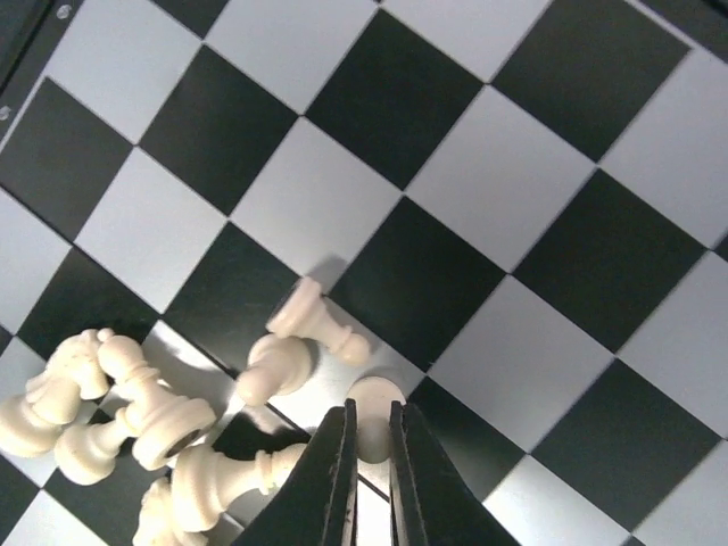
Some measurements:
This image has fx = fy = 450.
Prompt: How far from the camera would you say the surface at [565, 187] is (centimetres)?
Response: 10.2 cm.

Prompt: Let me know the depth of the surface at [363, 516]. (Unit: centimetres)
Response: 11.5 cm.

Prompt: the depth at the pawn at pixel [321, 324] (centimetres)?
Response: 10.2 cm.

